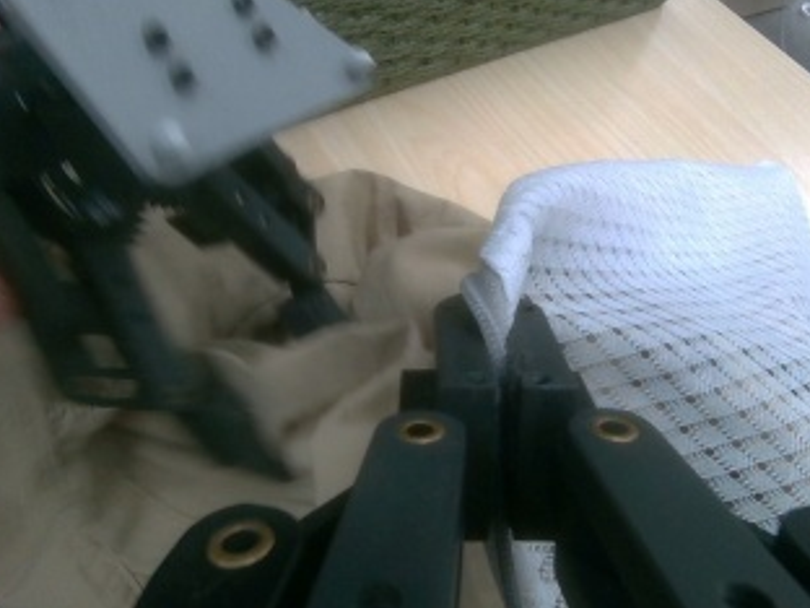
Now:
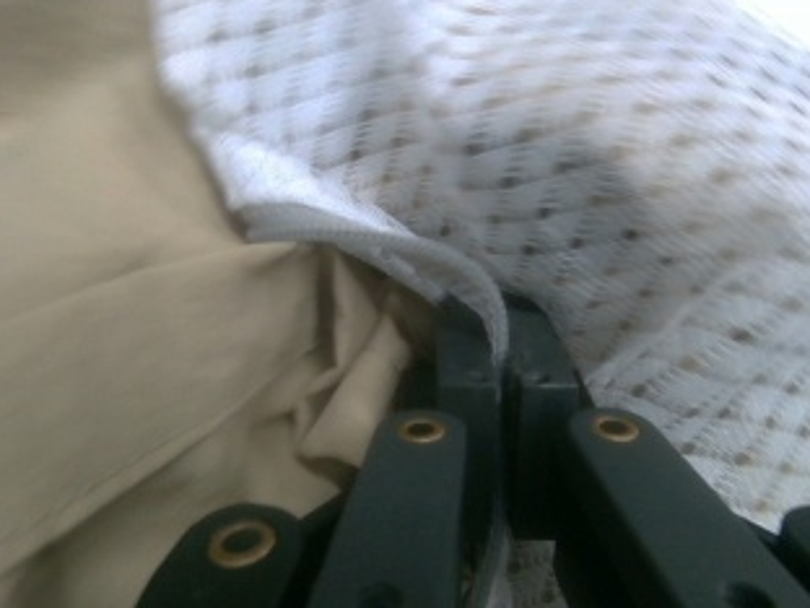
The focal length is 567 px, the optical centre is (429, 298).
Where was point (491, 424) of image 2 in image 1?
on the gripper
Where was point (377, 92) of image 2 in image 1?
[623, 325]
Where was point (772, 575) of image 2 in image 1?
on the gripper
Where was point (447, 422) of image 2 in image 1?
on the gripper
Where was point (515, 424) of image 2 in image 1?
on the gripper
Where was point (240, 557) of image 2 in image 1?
on the gripper
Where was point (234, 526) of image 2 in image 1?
on the gripper
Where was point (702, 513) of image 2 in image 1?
on the gripper
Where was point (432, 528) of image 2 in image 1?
on the gripper
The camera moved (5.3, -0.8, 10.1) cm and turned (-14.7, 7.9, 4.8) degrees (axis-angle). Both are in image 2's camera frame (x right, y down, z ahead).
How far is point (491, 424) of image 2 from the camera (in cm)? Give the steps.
In image 1: it moves with the camera, so can't triangulate
Depth by eye ≈ 7.5 cm
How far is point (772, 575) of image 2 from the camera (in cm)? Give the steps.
In image 1: it moves with the camera, so can't triangulate
Depth by eye ≈ 4.7 cm
